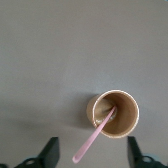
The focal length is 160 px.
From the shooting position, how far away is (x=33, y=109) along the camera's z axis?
1.193 ft

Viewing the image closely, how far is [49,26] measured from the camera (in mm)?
387

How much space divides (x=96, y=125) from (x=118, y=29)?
0.840 ft

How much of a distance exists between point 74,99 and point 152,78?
0.653ft

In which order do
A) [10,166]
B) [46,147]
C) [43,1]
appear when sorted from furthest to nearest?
1. [43,1]
2. [10,166]
3. [46,147]

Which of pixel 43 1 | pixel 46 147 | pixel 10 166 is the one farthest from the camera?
pixel 43 1

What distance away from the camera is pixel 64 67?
0.378 m

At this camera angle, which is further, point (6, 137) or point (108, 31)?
point (108, 31)

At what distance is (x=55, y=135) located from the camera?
360mm

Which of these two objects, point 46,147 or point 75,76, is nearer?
point 46,147

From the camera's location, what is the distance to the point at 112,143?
364 mm

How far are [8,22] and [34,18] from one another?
0.184 feet

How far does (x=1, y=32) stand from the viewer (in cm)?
37.9

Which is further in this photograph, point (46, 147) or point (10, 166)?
point (10, 166)

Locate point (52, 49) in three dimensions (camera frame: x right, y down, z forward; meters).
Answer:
(-0.070, -0.079, 0.381)

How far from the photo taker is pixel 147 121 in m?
0.375

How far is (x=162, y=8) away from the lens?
410mm

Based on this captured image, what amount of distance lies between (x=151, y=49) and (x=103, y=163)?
299 mm

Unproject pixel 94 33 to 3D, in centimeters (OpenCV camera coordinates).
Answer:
(2.6, -12.3, 39.1)

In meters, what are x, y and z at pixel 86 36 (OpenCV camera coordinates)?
(0.007, -0.113, 0.389)

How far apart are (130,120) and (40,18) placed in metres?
0.303

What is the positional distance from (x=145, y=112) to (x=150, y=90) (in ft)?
0.177

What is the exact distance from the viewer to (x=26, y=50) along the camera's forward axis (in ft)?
1.238
